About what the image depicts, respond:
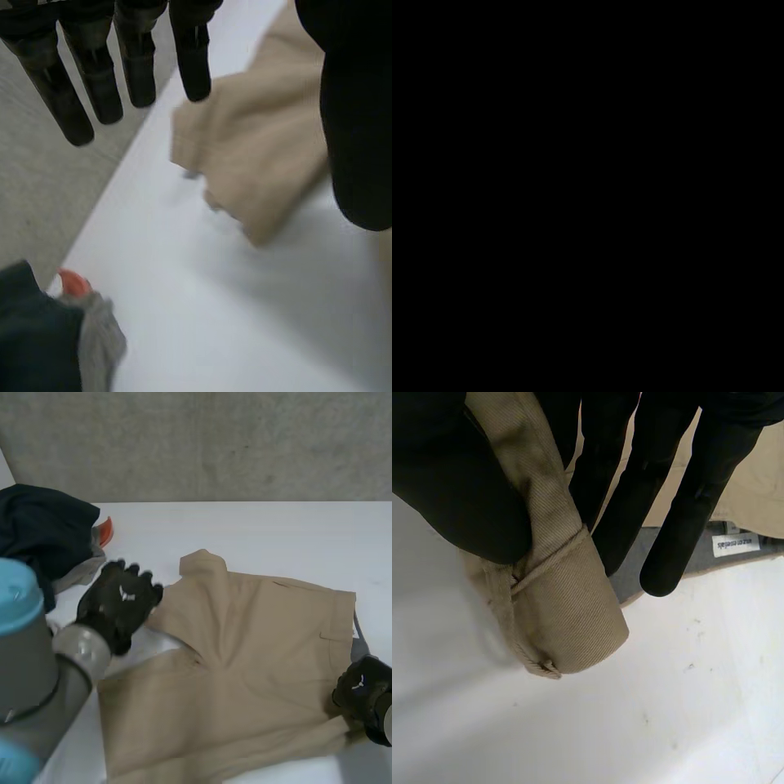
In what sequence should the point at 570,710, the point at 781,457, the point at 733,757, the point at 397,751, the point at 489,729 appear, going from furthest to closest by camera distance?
the point at 781,457, the point at 733,757, the point at 570,710, the point at 489,729, the point at 397,751

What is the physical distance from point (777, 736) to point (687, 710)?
12.8cm

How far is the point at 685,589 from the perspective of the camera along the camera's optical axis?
0.810 feet

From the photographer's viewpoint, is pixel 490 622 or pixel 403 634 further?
pixel 490 622

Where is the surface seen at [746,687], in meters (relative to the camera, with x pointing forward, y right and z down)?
(0.283, 0.134, 0.085)

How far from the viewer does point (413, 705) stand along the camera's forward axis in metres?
0.14

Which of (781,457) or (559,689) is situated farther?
(781,457)

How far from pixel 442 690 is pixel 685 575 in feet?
0.60

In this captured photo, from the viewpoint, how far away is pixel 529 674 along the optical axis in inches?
6.69

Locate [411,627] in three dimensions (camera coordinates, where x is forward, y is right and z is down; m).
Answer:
(0.139, -0.080, 0.018)

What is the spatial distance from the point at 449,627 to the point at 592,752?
0.11m

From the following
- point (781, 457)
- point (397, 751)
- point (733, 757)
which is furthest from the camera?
point (781, 457)

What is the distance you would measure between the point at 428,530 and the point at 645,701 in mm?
167

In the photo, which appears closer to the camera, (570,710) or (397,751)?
(397,751)

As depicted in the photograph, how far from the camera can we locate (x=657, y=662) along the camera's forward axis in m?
0.23

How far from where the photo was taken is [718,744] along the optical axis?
0.26 meters

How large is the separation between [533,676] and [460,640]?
4.4 cm

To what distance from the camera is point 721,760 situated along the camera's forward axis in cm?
25.6

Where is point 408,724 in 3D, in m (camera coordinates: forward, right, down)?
(0.135, -0.079, 0.060)

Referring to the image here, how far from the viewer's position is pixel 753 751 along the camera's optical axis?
28.2 centimetres

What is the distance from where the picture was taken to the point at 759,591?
305 mm

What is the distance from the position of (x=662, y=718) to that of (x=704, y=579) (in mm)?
110

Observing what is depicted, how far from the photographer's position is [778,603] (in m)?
0.32
